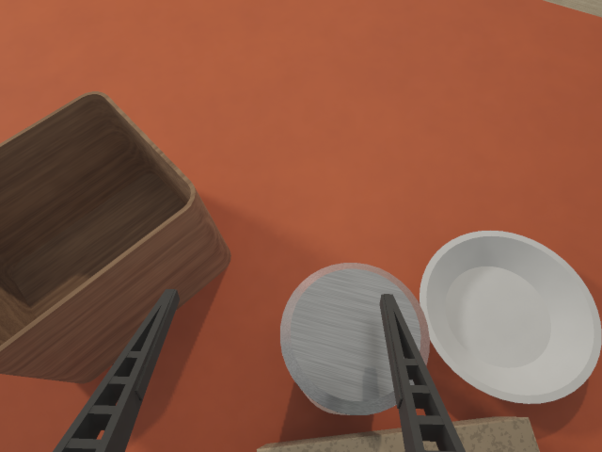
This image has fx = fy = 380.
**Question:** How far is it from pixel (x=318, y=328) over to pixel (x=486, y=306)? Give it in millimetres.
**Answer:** Around 181 mm.

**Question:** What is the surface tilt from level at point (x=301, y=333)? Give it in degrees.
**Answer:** Around 0 degrees.

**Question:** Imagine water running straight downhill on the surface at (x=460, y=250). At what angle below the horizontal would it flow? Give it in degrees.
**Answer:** Around 44 degrees.

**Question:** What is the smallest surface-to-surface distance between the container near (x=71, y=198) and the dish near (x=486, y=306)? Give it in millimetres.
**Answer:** Around 139 mm.

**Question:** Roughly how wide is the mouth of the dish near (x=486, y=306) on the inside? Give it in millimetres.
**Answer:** Around 104 mm.

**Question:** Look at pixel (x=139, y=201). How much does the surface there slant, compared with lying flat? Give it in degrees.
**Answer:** Around 0 degrees.

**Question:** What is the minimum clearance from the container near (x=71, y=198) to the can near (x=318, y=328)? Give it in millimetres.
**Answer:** Around 83 mm.

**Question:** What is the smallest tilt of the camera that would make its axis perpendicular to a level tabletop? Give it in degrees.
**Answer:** Around 27 degrees.

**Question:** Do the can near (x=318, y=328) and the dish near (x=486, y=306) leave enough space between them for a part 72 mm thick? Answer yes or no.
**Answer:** No.

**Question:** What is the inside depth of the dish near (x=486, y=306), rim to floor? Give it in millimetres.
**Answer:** Around 16 mm.

